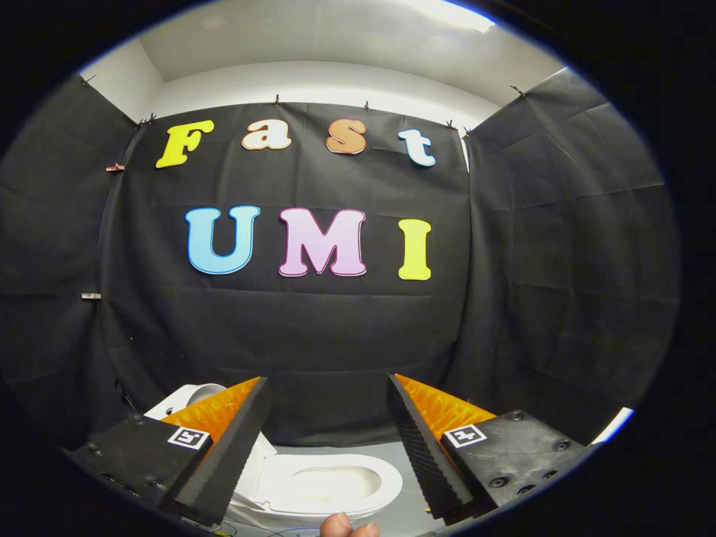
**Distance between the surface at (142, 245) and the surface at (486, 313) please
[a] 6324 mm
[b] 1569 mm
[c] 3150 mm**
b

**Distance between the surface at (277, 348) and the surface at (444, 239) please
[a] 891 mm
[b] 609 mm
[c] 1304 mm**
a

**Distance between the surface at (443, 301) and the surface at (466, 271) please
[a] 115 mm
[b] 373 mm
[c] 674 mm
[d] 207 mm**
d

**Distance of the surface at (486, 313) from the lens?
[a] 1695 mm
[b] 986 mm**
b

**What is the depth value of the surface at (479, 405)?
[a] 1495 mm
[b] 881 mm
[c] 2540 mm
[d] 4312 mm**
b

